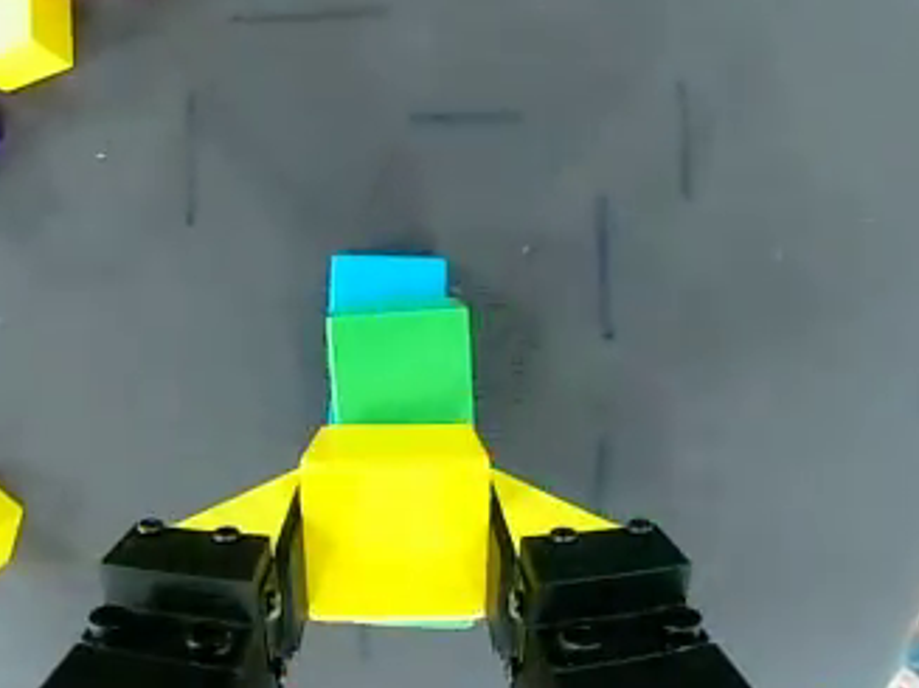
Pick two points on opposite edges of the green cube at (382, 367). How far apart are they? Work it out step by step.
Physical span ≈ 2.9 cm
Opposite edges: (331, 370), (471, 362)
Apparent span = √((471 - 331)² + (370 - 362)²) = 140 px
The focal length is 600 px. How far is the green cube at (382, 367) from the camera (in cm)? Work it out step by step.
Distance = focal length · physical span / apparent span = 600 · 2.9 / 140 = 12.4 cm
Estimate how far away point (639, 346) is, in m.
0.183
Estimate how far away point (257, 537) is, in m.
0.073
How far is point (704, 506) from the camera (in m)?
0.185
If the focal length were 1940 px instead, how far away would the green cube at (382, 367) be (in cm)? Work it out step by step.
Distance = focal length · physical span / apparent span = 1940 · 2.9 / 140 = 40.2 cm
